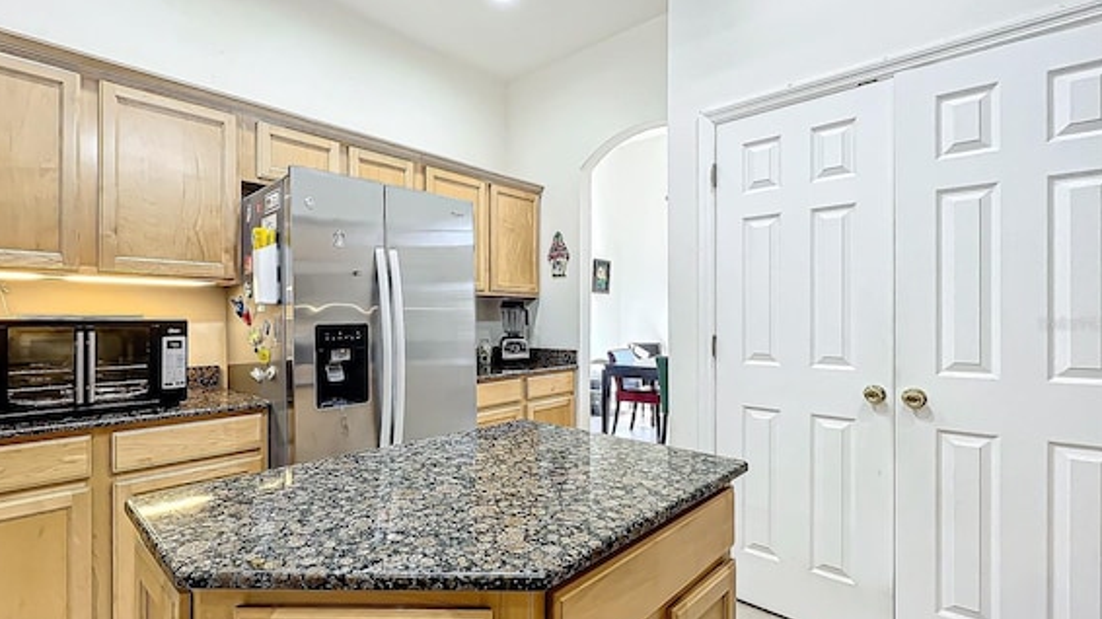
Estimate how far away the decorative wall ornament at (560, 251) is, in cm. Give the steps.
Edge pixels: (558, 231), (558, 278)
True span ~ 34.2 cm
Span in the image = 278 - 231 = 47 px
Focal length ~ 550 px
Distance = focal length * true span / span in the image = 550 * 34.2 / 47 = 400.2 cm
